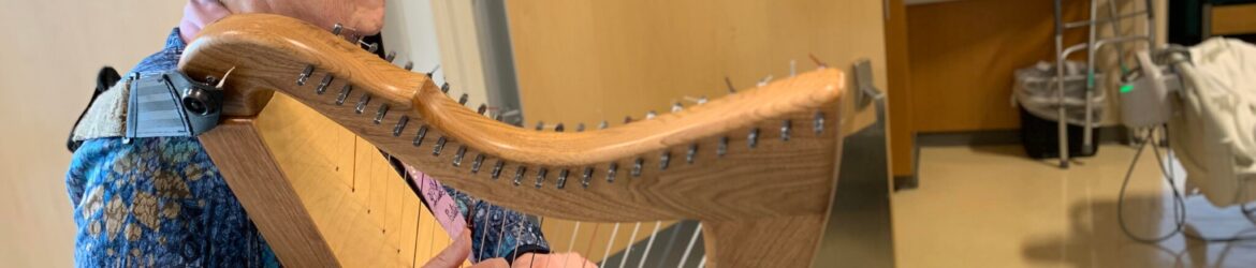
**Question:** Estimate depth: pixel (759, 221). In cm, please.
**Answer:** 87

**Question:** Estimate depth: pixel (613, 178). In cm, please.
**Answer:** 85

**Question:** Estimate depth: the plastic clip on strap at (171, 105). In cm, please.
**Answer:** 99

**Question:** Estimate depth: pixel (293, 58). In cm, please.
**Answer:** 94

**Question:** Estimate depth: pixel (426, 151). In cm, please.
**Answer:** 92

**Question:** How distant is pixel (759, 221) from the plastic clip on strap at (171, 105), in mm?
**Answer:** 406

